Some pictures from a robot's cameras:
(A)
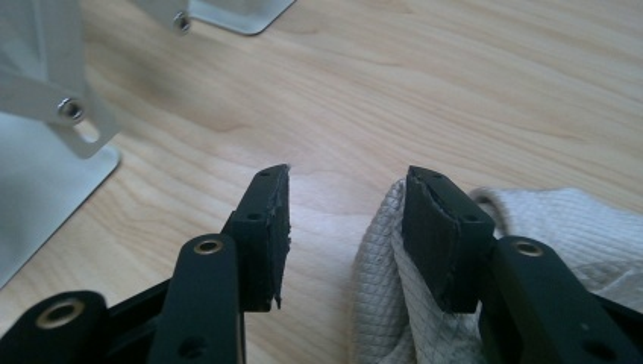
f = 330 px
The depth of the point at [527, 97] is 8.0 inches.
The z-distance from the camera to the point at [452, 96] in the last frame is 7.9 inches.
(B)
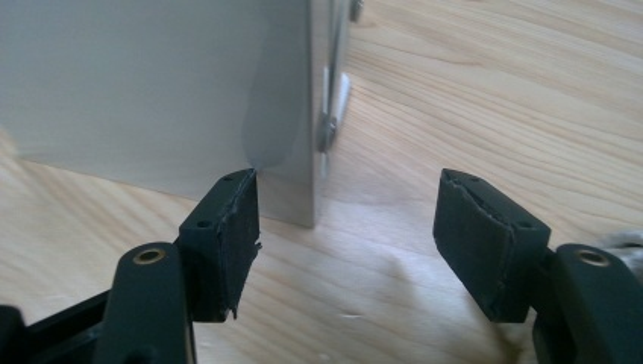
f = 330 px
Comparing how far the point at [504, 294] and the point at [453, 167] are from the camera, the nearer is the point at [504, 294].
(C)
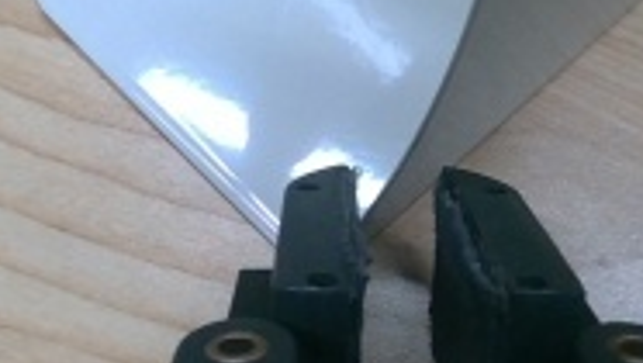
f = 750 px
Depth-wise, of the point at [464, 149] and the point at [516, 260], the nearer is the point at [516, 260].
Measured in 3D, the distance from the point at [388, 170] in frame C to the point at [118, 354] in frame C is 1.9 inches.
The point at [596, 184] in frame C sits 4.6 inches from the camera.
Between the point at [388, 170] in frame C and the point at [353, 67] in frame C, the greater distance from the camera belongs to the point at [353, 67] in frame C.
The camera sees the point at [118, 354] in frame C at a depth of 4.4 inches.
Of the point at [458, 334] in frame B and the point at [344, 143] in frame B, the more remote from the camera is the point at [344, 143] in frame B.
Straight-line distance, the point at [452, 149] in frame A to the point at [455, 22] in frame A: 4.9 inches.
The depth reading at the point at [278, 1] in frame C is 5.5 inches.
